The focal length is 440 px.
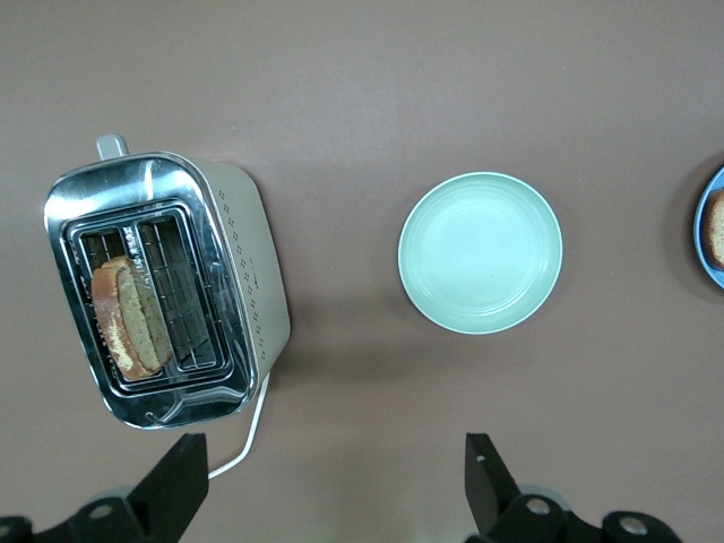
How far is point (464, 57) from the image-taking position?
50.8cm

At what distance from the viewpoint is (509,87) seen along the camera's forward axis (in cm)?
51.4

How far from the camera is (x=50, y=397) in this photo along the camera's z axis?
1.971ft

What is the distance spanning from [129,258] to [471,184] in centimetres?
37.5

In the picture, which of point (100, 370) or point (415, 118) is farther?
point (415, 118)

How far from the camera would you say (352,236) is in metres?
0.551

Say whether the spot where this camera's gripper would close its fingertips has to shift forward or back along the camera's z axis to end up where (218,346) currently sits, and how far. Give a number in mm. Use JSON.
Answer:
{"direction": "forward", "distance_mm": 229}

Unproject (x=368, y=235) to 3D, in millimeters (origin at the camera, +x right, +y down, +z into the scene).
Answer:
(3, -51, 550)

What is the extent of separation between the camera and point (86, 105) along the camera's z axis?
1.728 feet

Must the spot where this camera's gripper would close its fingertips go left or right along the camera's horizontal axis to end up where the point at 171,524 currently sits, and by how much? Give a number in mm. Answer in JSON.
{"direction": "left", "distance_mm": 45}

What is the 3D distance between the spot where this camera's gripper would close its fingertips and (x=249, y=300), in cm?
26.6

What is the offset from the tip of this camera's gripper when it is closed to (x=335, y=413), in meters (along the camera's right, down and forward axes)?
(-0.031, 0.125, 0.432)

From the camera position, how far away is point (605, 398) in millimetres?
586

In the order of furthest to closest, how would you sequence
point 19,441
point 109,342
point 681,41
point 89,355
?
point 19,441
point 681,41
point 89,355
point 109,342

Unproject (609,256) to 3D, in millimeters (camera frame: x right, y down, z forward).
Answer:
(307, -25, 550)

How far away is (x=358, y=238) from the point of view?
1.807 feet

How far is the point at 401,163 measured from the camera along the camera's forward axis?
533 millimetres

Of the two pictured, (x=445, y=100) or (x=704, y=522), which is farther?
(x=704, y=522)

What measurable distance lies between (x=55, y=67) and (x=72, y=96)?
36 millimetres

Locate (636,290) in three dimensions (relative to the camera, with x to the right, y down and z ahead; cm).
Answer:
(34.7, 1.8, 55.7)

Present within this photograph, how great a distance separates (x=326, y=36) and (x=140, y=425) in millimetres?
461

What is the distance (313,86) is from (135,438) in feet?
1.742

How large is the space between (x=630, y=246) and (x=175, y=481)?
1.905 ft

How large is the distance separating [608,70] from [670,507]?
23.45 inches

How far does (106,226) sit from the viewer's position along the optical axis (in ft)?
1.224

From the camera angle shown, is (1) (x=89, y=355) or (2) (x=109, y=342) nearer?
(2) (x=109, y=342)

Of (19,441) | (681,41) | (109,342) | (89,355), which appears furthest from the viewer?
(19,441)
